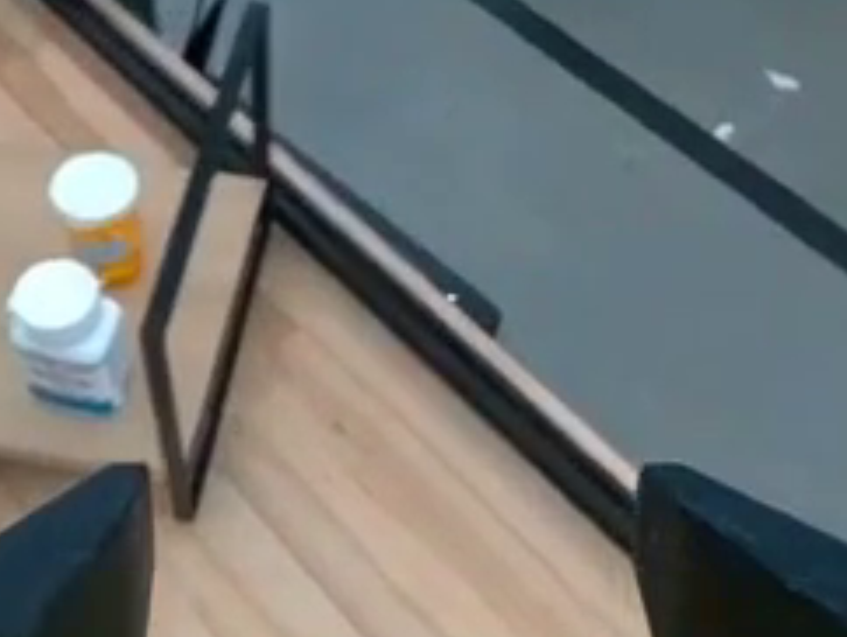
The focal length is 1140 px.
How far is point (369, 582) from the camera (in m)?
0.580
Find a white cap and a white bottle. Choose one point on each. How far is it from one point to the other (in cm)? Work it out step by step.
White cap: pixel (92, 183), depth ≈ 58.3 cm
White bottle: pixel (64, 316), depth ≈ 51.7 cm
Offset in the image plane ≈ 6.8 cm
Depth offset = 58.3 − 51.7 = 6.6 cm
Distance = √(offset in the image plane² + depth offset²) = √(6.8² + 6.6²) = 9.5 cm
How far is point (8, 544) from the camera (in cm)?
8.6
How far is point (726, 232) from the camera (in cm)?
179.3
